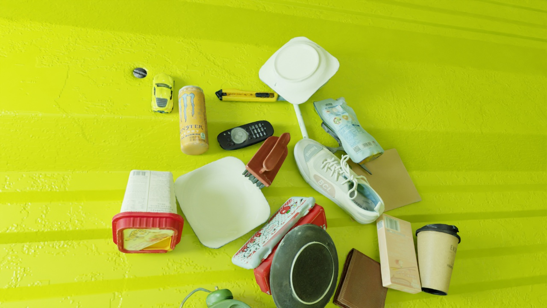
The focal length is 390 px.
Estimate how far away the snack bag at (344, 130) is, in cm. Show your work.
Opposite edges: (325, 99), (371, 159)
Physical span across the line of sight: about 18.5 cm
Span in the image = sqrt((371 - 325)^2 + (159 - 99)^2) = 76 px
Distance = focal length * physical span / span in the image = 390 * 18.5 / 76 = 94.9 cm
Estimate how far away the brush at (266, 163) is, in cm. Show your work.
Opposite edges: (290, 134), (252, 182)
Physical span across the line of sight: about 13.0 cm
Span in the image = sqrt((290 - 252)^2 + (182 - 134)^2) = 61 px
Distance = focal length * physical span / span in the image = 390 * 13.0 / 61 = 83.1 cm
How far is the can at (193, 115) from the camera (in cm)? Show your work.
Opposite edges: (191, 85), (194, 155)
Physical span across the line of sight: about 15.0 cm
Span in the image = sqrt((194 - 191)^2 + (155 - 85)^2) = 70 px
Distance = focal length * physical span / span in the image = 390 * 15.0 / 70 = 83.6 cm
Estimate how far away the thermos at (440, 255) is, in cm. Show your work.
Opposite edges: (436, 223), (442, 295)
Physical span across the line of sight: about 15.5 cm
Span in the image = sqrt((442 - 436)^2 + (295 - 223)^2) = 72 px
Distance = focal length * physical span / span in the image = 390 * 15.5 / 72 = 84.0 cm
